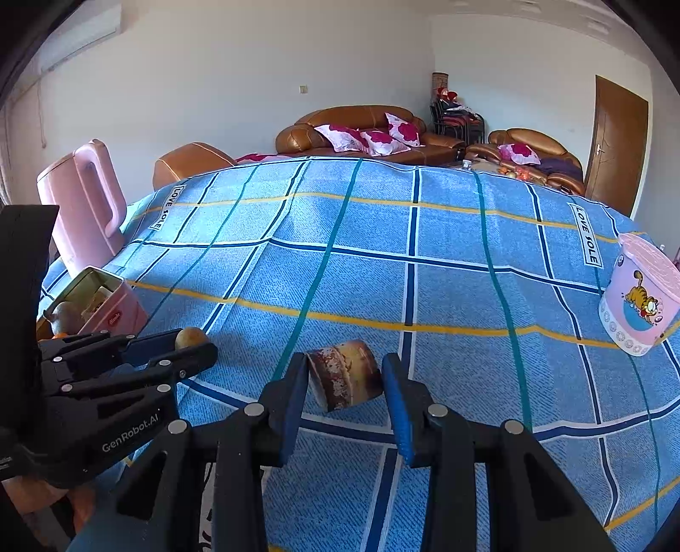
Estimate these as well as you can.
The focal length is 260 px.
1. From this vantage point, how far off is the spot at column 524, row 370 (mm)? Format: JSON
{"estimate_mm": 135}
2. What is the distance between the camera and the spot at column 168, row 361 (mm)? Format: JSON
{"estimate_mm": 117}
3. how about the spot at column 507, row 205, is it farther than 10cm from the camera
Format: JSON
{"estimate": true}
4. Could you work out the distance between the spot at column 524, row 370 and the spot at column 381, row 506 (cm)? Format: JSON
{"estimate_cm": 12.1}
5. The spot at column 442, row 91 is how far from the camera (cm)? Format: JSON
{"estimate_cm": 280.0}
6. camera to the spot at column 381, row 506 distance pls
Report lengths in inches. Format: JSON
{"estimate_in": 3.7}
